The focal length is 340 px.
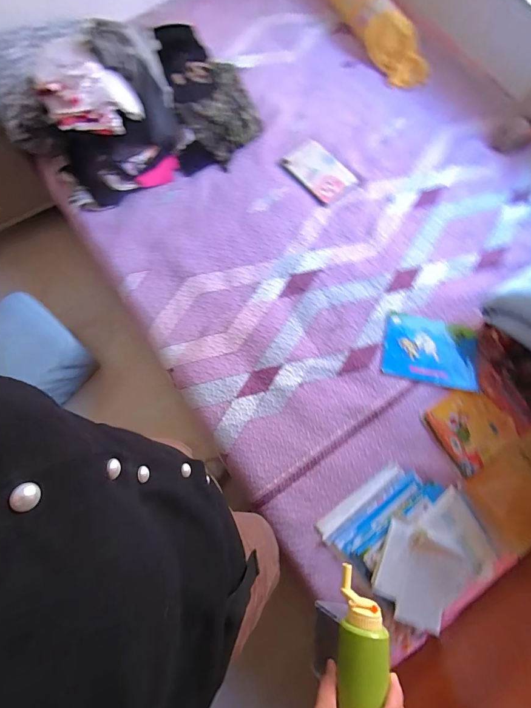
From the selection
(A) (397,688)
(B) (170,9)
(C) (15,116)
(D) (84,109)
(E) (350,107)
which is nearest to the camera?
(A) (397,688)

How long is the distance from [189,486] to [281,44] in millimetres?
1811

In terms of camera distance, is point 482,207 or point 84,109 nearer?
point 84,109

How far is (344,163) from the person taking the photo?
128.8 cm

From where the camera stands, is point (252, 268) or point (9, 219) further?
point (9, 219)

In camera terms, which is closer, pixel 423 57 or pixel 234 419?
pixel 234 419

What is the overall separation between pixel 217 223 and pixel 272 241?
0.666 feet

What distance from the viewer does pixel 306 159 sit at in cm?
124.3

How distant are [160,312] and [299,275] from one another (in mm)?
474

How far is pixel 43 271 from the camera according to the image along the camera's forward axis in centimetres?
155.6

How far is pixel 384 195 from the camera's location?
4.030 feet

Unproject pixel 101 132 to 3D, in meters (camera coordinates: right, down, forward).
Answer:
(-0.480, -0.646, 0.984)

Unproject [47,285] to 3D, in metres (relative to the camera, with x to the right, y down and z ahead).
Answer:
(-1.040, -0.324, 1.586)

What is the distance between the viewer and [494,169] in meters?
1.279

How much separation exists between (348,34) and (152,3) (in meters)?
0.909

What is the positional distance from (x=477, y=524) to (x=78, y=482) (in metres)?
1.102

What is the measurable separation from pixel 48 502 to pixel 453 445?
1.062m

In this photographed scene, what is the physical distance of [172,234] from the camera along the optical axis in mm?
1171

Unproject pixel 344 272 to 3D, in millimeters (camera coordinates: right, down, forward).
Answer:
(263, -270, 1144)

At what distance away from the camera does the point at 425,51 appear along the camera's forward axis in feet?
4.288

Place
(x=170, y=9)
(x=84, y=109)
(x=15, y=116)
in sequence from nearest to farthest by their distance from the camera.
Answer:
(x=84, y=109), (x=15, y=116), (x=170, y=9)

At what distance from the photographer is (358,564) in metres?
0.890

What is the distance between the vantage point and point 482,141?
1.277 m
